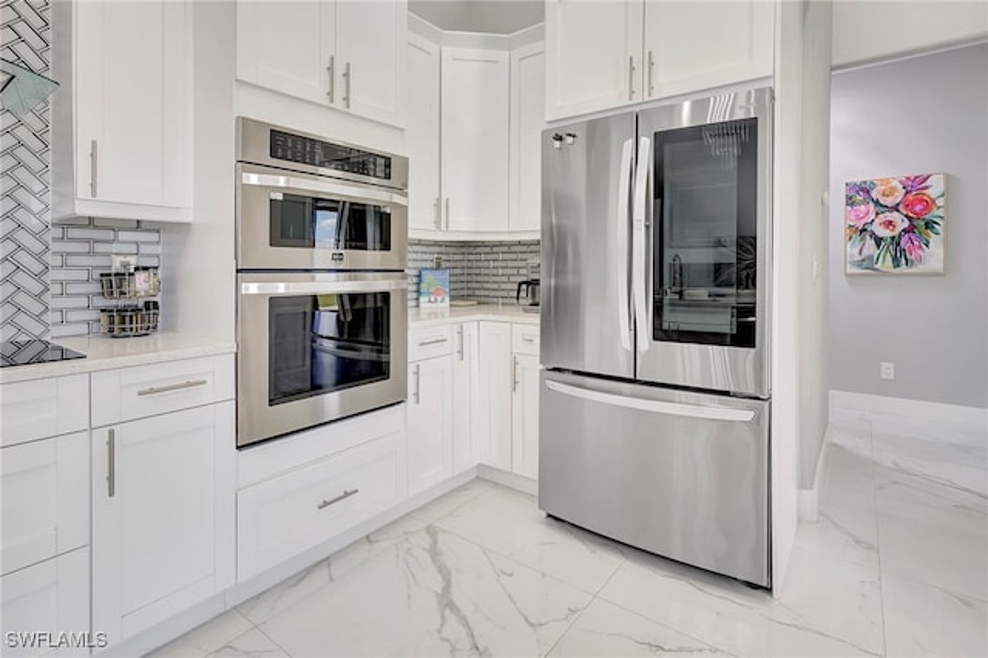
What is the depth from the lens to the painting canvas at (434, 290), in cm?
329.4
